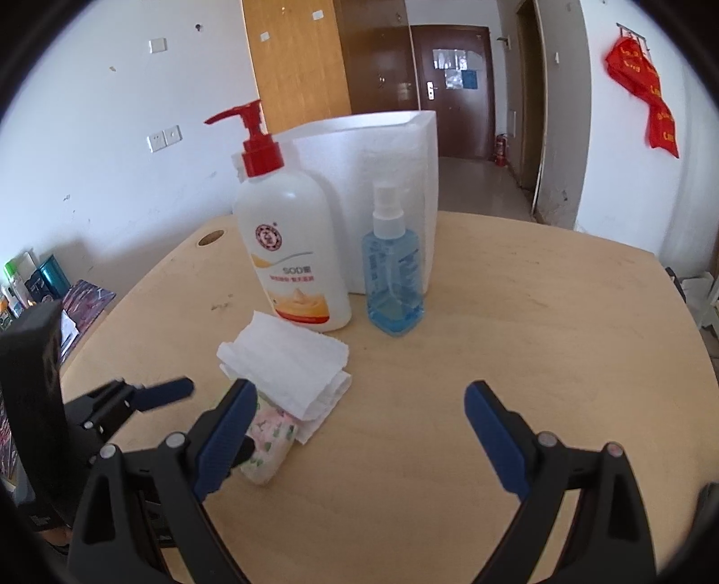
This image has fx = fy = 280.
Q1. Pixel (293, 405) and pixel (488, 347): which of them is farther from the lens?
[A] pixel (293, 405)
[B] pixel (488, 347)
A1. [B]

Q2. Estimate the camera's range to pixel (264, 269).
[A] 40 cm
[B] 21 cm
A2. [B]

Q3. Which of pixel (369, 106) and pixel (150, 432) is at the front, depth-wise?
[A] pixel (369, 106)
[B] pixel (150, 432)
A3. [B]

